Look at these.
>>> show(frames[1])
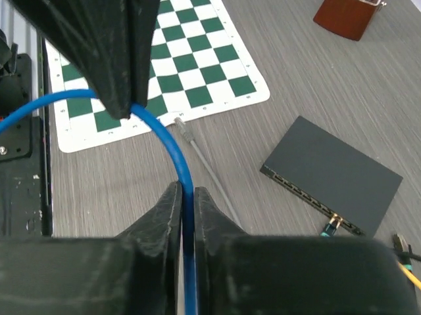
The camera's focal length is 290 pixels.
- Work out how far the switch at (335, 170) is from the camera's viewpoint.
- 38.9 centimeters
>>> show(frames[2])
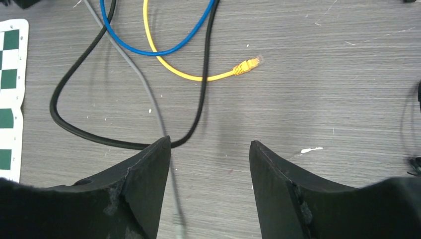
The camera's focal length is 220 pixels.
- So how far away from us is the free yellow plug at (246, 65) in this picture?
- 29.0 centimeters
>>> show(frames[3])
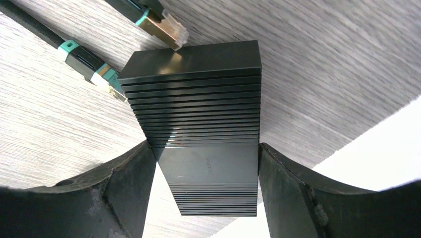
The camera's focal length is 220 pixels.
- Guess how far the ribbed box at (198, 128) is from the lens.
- 12.1 centimeters
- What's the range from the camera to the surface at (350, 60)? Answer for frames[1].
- 50.7 centimeters
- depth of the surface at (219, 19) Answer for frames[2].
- 31.6 centimeters
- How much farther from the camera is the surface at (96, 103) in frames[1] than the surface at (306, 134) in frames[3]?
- 27.1 centimeters
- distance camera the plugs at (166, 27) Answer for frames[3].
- 10.4 centimeters
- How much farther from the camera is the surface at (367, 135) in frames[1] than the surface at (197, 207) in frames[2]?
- 14.0 centimeters
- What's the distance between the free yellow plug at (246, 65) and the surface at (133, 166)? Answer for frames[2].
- 23.2 centimeters
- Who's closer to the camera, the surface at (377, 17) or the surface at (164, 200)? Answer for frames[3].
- The surface at (377, 17)
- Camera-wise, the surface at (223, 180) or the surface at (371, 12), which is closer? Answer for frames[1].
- The surface at (223, 180)
